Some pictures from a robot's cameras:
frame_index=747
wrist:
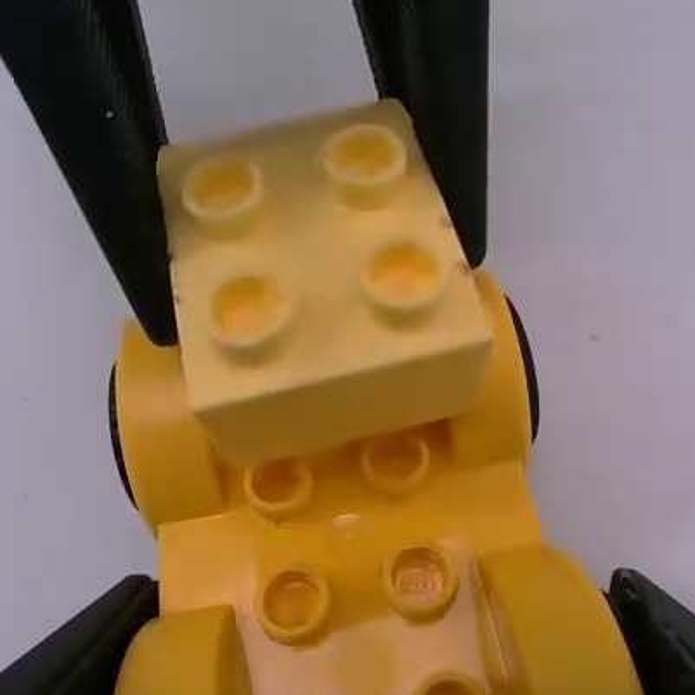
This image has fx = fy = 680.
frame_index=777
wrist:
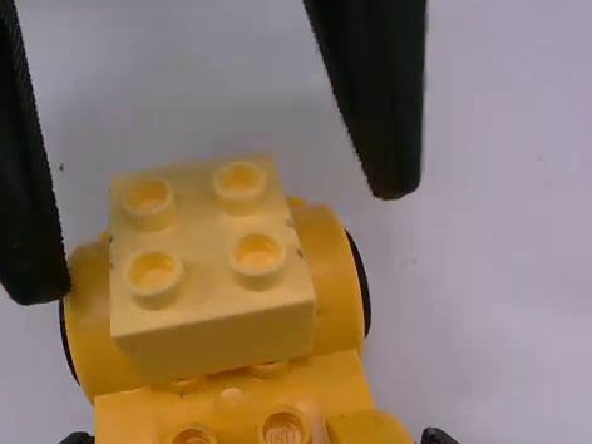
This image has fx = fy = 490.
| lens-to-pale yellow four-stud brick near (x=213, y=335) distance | 0.080 m. |
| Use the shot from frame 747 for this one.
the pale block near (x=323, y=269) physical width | 0.032 m. |
